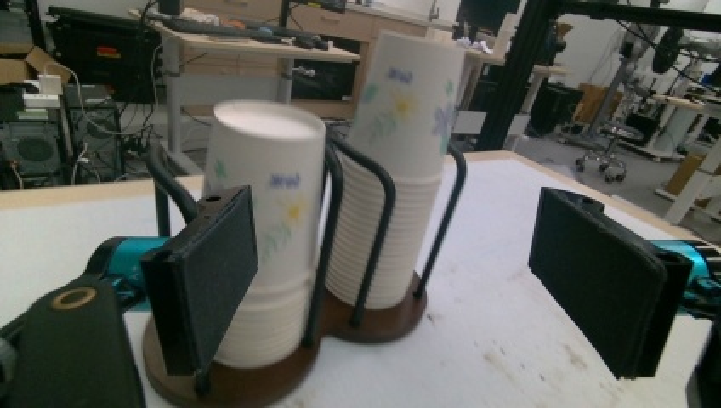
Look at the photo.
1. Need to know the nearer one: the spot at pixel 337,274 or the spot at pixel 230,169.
The spot at pixel 230,169
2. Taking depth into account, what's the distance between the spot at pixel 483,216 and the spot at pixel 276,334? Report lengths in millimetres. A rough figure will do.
346 millimetres
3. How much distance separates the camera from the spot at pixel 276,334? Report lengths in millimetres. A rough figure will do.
210 millimetres
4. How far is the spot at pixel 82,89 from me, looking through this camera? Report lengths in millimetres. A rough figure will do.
1462 millimetres
